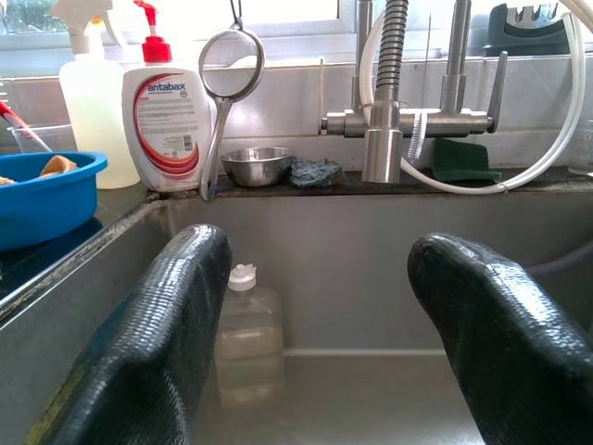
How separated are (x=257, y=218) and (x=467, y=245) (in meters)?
0.348

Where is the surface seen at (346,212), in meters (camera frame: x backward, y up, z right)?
(-0.413, 0.008, 0.052)

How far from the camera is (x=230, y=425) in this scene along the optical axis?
15.69 inches

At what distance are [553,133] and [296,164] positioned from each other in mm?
304

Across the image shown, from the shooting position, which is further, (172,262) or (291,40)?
(291,40)

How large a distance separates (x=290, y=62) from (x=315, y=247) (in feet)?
0.741

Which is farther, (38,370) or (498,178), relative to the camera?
(498,178)

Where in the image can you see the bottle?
(249,334)

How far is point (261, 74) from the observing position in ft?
1.298

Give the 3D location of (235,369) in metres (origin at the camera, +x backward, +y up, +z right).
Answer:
(-0.405, -0.164, -0.070)

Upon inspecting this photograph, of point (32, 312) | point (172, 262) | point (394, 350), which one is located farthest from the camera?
point (394, 350)

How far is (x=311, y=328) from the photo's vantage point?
0.475 metres

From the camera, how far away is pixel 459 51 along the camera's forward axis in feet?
1.193

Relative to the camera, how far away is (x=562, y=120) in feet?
1.397

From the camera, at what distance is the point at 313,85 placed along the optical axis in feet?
1.397

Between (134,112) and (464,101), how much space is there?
34.8 centimetres

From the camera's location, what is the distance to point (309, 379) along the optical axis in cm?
45.4

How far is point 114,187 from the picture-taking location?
1.403 ft
